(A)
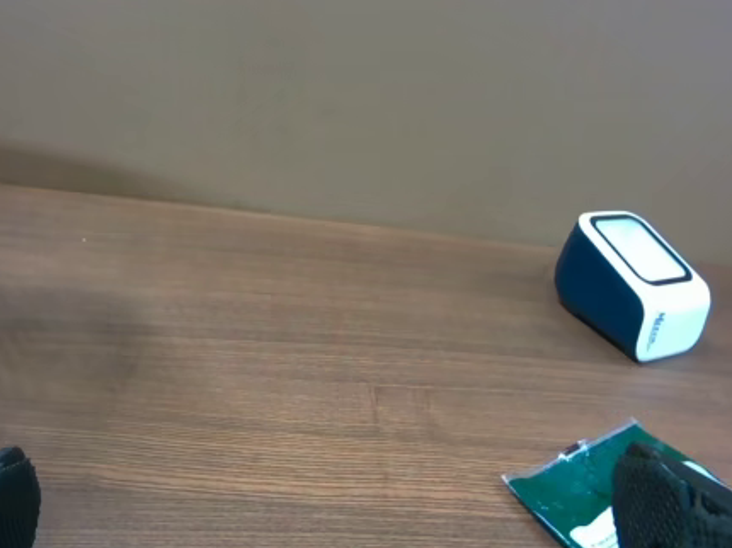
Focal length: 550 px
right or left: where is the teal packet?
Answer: Right
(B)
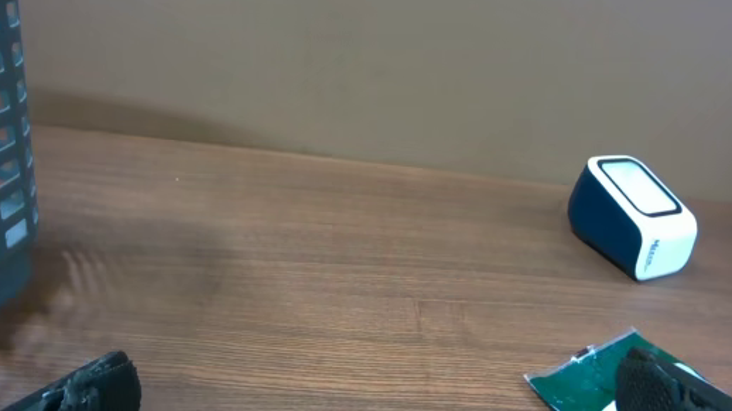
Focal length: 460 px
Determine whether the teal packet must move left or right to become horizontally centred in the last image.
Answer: Left
